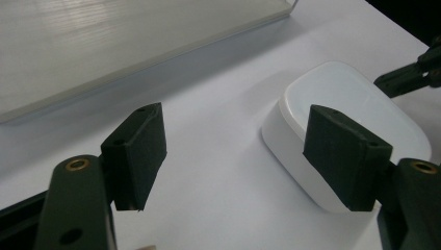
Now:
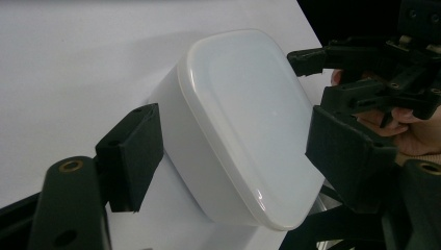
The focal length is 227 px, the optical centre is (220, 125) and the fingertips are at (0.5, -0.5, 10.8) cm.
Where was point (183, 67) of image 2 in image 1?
[282, 99]
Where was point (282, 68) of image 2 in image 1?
[364, 87]
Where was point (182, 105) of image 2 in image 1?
[285, 125]
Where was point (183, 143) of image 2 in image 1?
[291, 151]
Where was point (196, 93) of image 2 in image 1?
[292, 115]
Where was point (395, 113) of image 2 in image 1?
out of view
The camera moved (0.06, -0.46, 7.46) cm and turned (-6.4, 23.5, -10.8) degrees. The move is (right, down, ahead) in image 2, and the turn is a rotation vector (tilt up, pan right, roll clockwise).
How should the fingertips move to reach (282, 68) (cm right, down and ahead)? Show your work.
Match in image 1: (364, 87)
Lens distortion: small, but the shift is too small to rely on once the turn is undone
Estimated depth ≈ 18.1 cm
Right of the camera = (x − centre x) × depth ÷ focal length = (282 − 220) × 18.1 ÷ 227 = 4.9 cm
Down from the camera = (y − centre y) × depth ÷ focal length = (68 − 125) × 18.1 ÷ 227 = -4.5 cm
Offset = (right, down, depth) − fingertips = (4.9, -4.5, 18.1) − (0.5, -0.5, 10.8) = (4.4, -4.0, 7.3) cm
Between the fingers? no
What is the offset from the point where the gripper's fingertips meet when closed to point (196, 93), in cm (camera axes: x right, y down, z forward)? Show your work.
Match in image 1: (292, 115)
Lens distortion: small
With the camera's turn undone = (292, 115) rotated by (6.4, -23.5, 10.8) degrees = (200, 95)
Shift in x = 200 − 196 = 4 px, too small to triangulate
Estimated depth ≈ 11.6 cm
Right of the camera = (x − centre x) × depth ÷ focal length = (196 − 220) × 11.6 ÷ 227 = -1.2 cm
Down from the camera = (y − centre y) × depth ÷ focal length = (93 − 125) × 11.6 ÷ 227 = -1.6 cm
Offset = (right, down, depth) − fingertips = (-1.2, -1.6, 11.6) − (0.5, -0.5, 10.8) = (-1.7, -1.1, 0.8) cm
Between the fingers? maybe
